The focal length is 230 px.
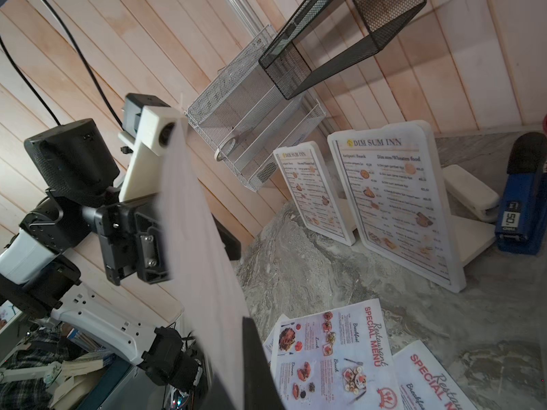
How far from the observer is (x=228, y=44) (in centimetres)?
72.7

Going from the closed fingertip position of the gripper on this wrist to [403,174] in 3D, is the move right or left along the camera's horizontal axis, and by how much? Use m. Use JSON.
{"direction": "right", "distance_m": 0.173}

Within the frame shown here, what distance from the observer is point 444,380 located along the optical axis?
28.7 centimetres

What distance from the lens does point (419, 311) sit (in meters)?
0.350

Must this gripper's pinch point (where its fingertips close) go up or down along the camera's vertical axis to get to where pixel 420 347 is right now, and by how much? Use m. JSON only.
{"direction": "down", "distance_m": 0.120}

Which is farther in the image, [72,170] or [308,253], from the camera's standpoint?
[308,253]

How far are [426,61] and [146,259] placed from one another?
620 mm

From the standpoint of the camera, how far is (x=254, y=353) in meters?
0.078

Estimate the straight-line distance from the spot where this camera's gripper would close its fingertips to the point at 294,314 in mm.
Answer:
422

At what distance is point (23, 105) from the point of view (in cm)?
56.4

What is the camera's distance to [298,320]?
46.3 cm

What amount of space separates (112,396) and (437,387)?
0.852m

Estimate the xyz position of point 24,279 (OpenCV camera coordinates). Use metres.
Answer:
(-0.410, 0.115, 0.326)

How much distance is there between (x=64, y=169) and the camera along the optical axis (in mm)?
188

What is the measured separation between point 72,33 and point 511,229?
99.8 centimetres

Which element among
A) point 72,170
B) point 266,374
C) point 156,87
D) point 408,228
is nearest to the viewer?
point 266,374

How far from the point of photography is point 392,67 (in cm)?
57.2

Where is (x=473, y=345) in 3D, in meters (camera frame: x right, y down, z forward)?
(0.223, 0.148, 0.295)

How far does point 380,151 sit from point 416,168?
51mm

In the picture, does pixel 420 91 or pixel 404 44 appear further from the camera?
pixel 420 91

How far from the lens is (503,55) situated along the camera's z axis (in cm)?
42.7

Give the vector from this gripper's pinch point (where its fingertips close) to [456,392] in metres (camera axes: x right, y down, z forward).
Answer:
(0.205, 0.138, 0.181)

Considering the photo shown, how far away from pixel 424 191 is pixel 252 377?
0.301 m

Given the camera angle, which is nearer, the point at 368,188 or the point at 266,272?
the point at 368,188

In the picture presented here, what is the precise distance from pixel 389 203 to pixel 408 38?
14.20 inches

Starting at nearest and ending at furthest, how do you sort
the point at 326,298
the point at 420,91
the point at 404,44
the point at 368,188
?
the point at 368,188 < the point at 326,298 < the point at 404,44 < the point at 420,91

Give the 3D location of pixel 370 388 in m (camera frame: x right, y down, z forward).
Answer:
(0.124, 0.224, 0.321)
